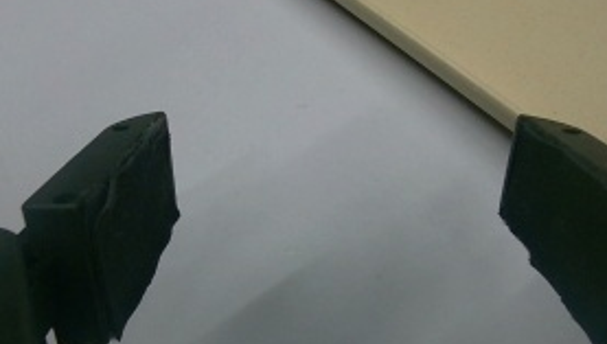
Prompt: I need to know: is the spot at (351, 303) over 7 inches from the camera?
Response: No.

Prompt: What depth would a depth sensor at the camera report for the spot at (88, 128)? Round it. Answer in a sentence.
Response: Its depth is about 6 inches.

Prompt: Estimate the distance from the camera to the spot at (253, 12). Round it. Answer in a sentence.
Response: It's roughly 8 inches from the lens.

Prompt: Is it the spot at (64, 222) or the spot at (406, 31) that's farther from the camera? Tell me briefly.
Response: The spot at (406, 31).

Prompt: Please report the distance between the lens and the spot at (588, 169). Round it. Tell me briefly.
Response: Approximately 3 inches.

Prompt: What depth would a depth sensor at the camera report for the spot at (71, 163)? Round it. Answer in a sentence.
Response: It's roughly 3 inches from the lens.

